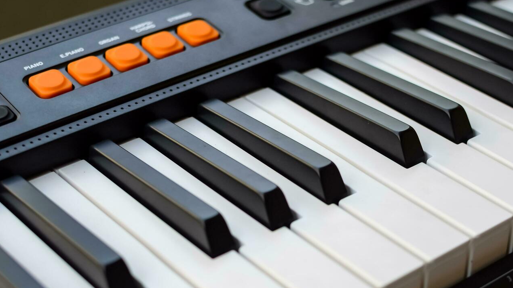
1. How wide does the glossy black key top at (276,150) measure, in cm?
Approximately 1.0 centimeters.
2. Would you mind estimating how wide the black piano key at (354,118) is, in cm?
Roughly 1.0 centimeters.
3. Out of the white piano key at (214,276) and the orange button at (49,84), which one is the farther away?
The orange button is more distant.
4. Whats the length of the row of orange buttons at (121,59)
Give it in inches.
2.5 inches end to end.
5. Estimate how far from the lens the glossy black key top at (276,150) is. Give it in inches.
Maybe 13.4 inches.
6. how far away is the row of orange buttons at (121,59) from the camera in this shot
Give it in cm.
That's 36.4 centimeters.
